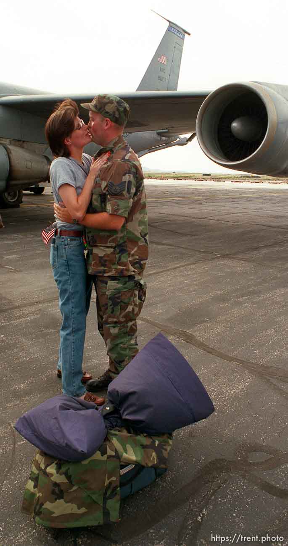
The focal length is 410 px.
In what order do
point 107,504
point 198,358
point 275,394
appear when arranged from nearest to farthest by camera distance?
point 107,504 < point 275,394 < point 198,358

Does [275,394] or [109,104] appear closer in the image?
[109,104]

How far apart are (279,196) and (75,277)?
844 inches

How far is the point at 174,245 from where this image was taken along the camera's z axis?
756cm

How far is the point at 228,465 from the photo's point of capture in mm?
1992

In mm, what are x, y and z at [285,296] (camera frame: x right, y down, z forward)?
(1635, 270, 4711)

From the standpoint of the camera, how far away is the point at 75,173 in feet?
7.68

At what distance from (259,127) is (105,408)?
5.43m

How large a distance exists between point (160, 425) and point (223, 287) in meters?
3.45

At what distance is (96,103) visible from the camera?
2215 millimetres

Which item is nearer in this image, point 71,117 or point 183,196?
point 71,117

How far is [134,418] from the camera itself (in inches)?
67.8

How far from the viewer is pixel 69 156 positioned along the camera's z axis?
7.86 feet

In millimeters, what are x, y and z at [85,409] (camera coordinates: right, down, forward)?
(-262, 613, 1823)

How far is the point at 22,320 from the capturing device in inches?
152

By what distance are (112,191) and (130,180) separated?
0.39 feet

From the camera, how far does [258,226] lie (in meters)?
10.3

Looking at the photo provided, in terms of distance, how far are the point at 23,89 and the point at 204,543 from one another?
35.0 feet

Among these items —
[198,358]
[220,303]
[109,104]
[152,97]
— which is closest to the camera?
[109,104]

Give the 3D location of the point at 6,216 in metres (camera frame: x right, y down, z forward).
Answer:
(-3.72, -1.51, 10.97)

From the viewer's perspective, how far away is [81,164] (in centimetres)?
248

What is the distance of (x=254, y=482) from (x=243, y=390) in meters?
0.84

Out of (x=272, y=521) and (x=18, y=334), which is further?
(x=18, y=334)
